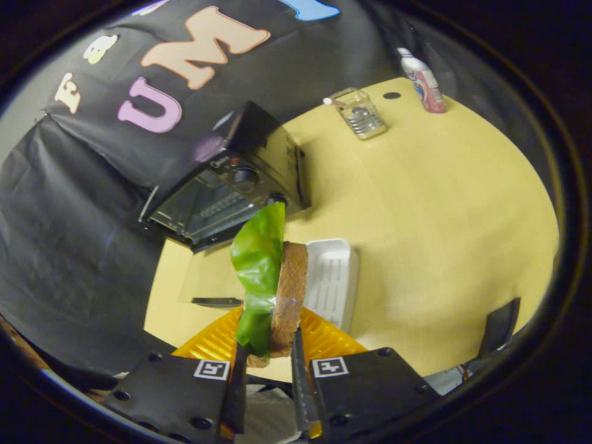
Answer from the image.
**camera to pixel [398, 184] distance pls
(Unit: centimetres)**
Approximately 30.1 centimetres.

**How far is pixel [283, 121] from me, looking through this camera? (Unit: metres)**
Approximately 0.671 metres.

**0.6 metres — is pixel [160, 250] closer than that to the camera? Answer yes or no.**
No.

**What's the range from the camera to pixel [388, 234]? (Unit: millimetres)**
Approximately 269 millimetres.

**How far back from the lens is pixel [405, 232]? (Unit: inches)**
Approximately 10.0 inches.

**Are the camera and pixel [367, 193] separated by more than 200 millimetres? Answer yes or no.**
Yes.

